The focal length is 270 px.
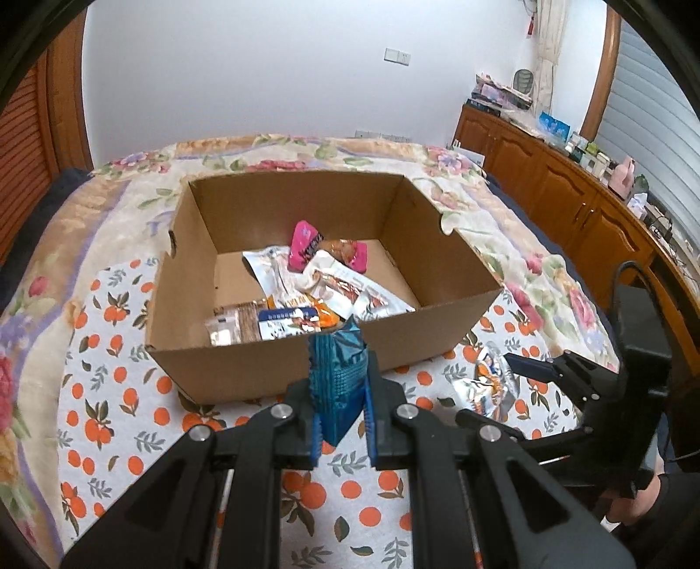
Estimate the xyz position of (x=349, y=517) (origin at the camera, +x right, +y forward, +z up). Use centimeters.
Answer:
(0.2, 18.2, -20.8)

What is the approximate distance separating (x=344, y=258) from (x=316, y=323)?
0.112m

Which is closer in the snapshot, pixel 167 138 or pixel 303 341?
pixel 303 341

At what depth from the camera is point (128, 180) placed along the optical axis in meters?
0.505

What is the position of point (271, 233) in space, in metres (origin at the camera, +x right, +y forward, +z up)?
(-0.112, 0.378, 0.084)

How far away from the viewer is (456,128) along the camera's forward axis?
1.651m

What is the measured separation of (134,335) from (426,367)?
0.368 meters

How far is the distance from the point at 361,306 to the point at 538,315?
37.0 cm

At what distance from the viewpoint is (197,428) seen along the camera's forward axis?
6.6 centimetres

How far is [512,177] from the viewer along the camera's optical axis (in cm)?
129.2

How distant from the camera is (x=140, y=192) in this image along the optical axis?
0.486m

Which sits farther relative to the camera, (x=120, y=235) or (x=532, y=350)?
(x=120, y=235)

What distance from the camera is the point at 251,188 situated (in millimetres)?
317

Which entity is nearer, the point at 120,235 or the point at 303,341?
the point at 303,341

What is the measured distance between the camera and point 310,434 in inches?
2.88

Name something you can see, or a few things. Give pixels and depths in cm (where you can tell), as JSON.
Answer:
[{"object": "blue snack packet", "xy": [337, 376], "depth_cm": 8.3}, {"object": "orange-print cloth", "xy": [114, 394]}, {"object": "wooden cabinet", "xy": [568, 187]}, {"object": "floral bedspread", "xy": [502, 218], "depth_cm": 70.3}, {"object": "open cardboard box", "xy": [245, 367], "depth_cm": 18.2}]

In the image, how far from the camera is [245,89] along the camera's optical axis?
114.1 centimetres

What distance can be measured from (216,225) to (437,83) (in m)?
1.843
